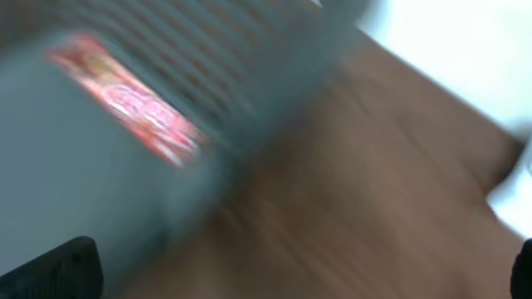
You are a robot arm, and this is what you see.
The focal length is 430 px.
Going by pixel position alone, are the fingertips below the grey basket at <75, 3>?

yes

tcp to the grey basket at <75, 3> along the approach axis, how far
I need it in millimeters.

346mm

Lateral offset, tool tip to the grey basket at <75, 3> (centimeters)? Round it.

left by 22cm

